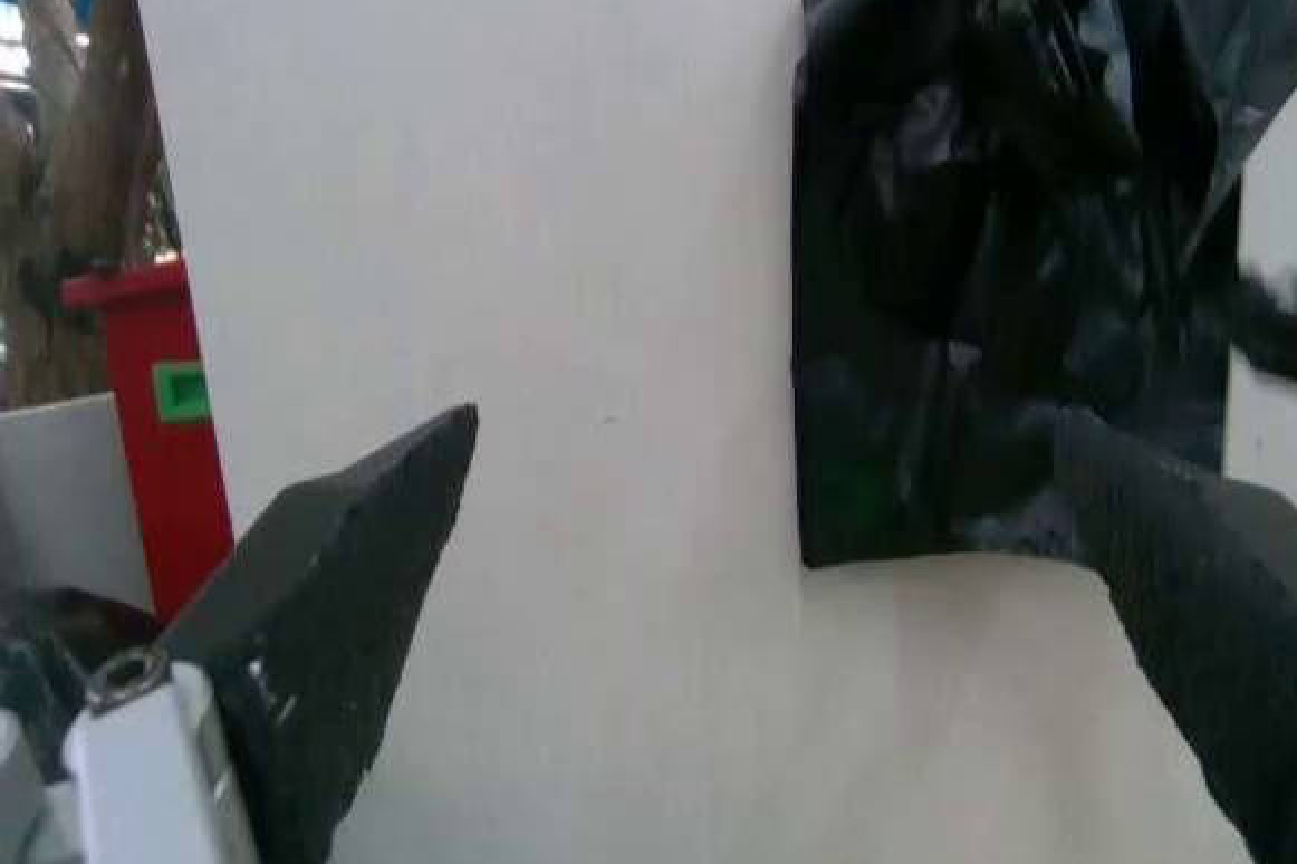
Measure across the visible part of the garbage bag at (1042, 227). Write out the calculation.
Physical span ≈ 30.4 cm
Opposite edges: (793, 227), (1237, 227)
Span in the image = 1237 − 793 = 444 px
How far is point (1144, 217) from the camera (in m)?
0.48
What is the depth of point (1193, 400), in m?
0.52
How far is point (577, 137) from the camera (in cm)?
48.0
